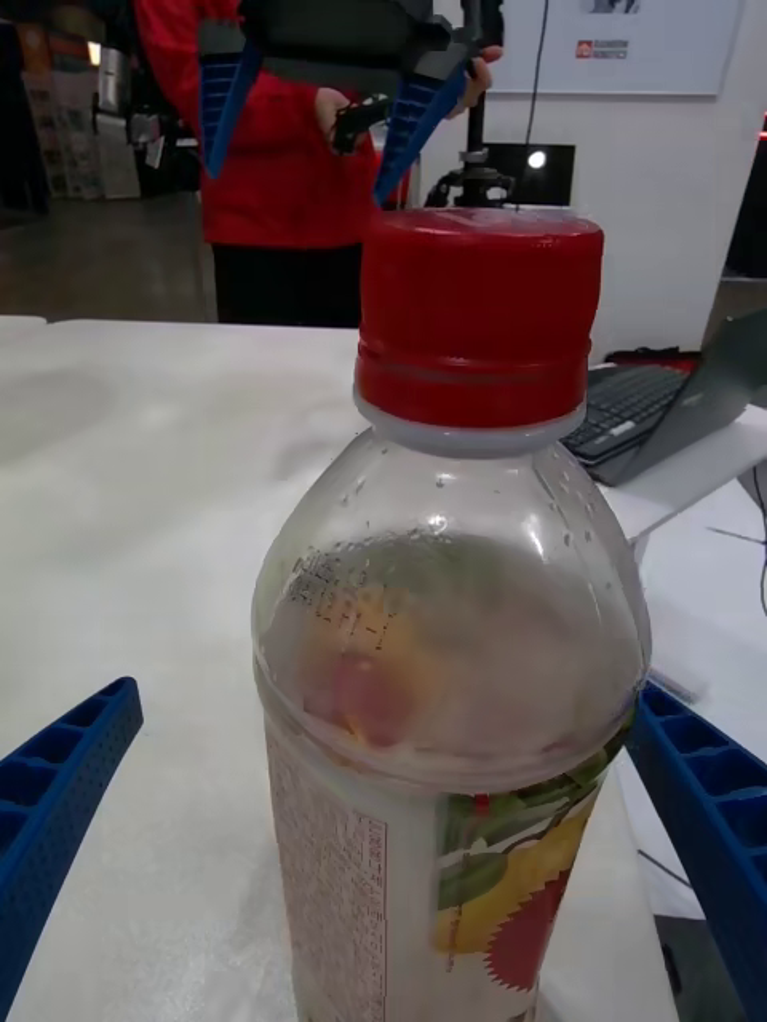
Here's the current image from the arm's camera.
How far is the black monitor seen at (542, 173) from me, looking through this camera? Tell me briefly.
Approximately 2.276 meters.
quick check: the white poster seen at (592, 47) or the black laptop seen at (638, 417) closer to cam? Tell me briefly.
Going with the black laptop.
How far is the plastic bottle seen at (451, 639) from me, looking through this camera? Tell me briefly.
Roughly 0.081 meters.
